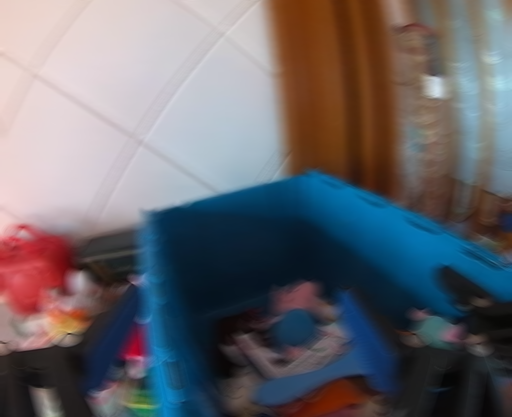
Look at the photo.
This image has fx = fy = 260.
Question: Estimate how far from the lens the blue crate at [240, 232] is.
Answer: 23.0 inches.

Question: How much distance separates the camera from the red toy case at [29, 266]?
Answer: 18.4 inches.

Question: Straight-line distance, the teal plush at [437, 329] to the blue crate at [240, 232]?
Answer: 17.5 inches.

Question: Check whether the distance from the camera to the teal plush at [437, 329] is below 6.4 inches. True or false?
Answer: False.

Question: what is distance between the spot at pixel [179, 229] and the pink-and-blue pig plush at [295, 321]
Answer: 11.9 inches.

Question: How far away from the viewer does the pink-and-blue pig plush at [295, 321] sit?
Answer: 17.9 inches.

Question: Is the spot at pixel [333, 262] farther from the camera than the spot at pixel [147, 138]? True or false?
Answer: False.

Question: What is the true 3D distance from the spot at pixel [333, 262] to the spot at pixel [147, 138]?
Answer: 23.4 inches.

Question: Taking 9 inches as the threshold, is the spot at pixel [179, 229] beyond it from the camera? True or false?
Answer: True.

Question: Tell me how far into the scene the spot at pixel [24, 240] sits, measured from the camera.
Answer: 18.6 inches.

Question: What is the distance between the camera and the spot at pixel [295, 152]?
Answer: 29.8 inches.

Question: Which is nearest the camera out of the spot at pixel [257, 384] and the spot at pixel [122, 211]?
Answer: The spot at pixel [257, 384].

